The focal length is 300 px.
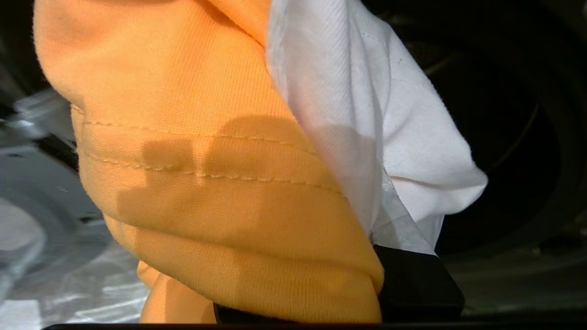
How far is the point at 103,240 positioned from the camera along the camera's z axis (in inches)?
16.37

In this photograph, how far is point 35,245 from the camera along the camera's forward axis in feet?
1.29

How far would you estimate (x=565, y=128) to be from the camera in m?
0.18

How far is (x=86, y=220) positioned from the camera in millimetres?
367
